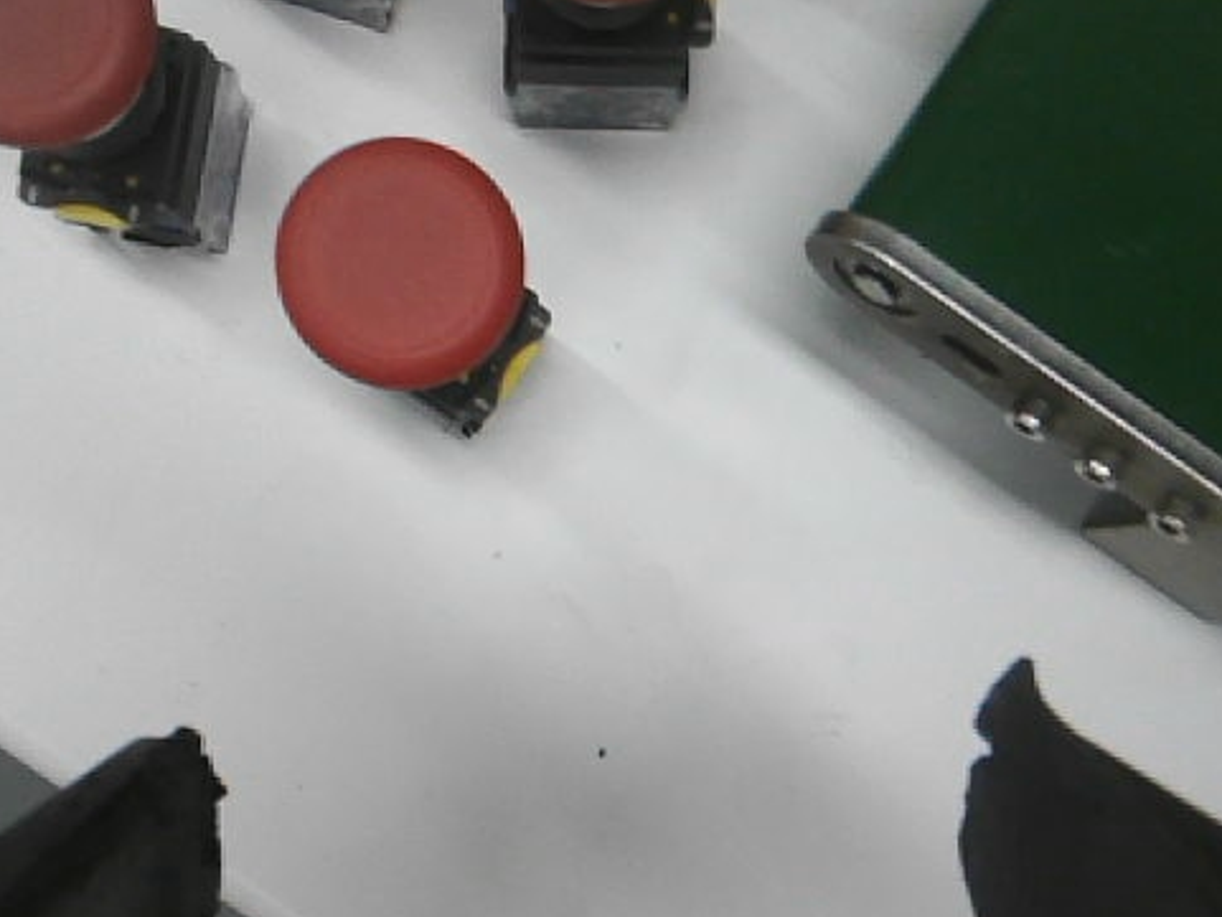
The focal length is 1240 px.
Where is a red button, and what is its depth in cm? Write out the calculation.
Position in the image: (397, 240)
Opposite edges: (400, 138), (400, 387)
Apparent size = 387 - 138 = 249 px
Actual size ~ 3.8 cm
Depth = focal length * actual size / apparent size = 1240 * 3.8 / 249 = 18.9 cm
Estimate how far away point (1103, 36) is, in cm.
20.2
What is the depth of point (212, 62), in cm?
23.7
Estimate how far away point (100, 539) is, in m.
0.261
